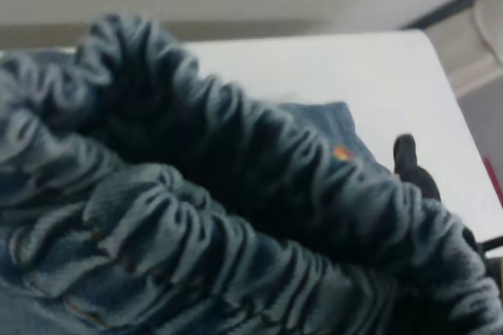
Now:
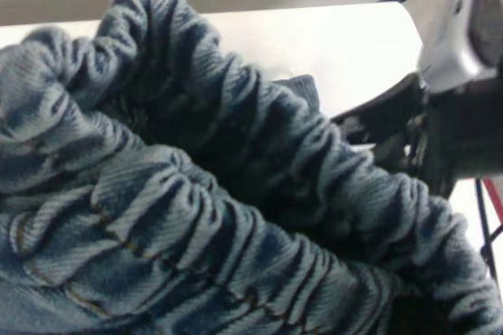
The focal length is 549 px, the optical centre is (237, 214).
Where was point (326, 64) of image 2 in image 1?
[355, 90]
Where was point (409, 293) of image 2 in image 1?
moved
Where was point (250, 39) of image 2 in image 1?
[284, 65]
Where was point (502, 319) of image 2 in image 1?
moved
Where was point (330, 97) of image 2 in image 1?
[358, 122]
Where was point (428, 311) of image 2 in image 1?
on the gripper
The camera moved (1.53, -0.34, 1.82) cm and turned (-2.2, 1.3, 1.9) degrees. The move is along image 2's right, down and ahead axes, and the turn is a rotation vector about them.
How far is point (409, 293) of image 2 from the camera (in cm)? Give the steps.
Match in image 1: it moved, so can't triangulate
Estimated depth ≈ 11.9 cm
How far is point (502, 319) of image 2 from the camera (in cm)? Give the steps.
Match in image 1: it moved, so can't triangulate
Estimated depth ≈ 11.0 cm
